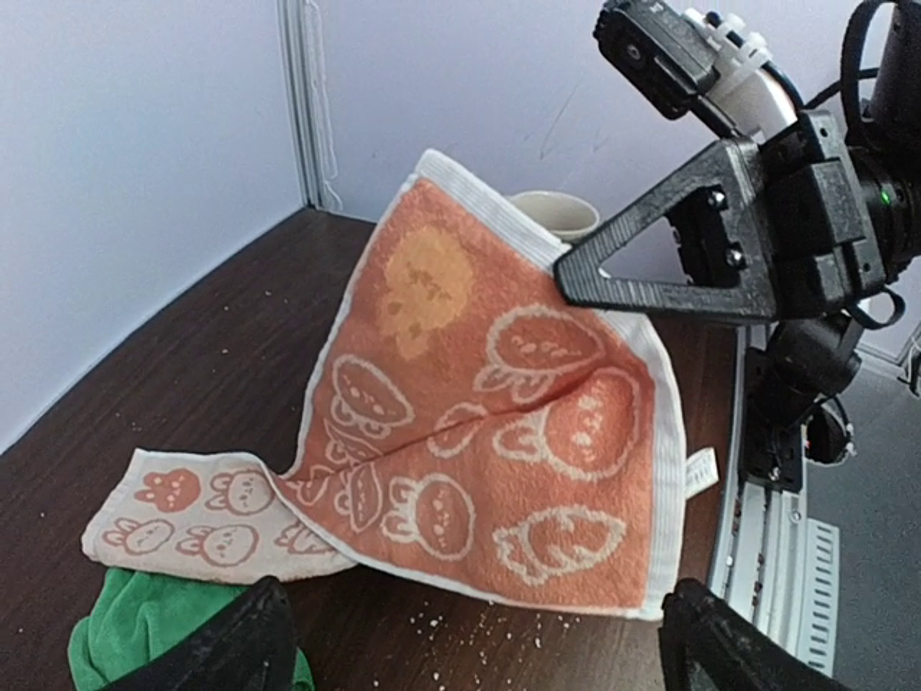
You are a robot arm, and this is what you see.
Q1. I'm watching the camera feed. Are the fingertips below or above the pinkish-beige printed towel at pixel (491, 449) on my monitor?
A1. below

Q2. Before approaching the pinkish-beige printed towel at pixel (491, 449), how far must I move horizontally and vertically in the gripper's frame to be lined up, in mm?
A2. 6 millimetres right; 26 millimetres down

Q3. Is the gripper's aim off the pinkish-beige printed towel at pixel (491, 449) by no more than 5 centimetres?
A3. yes

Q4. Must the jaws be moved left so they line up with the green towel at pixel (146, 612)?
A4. yes

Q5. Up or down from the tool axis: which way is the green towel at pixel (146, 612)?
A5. down

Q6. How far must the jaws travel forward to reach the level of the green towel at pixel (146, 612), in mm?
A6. 94 millimetres

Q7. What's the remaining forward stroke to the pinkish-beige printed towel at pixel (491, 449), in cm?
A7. 9.8 centimetres

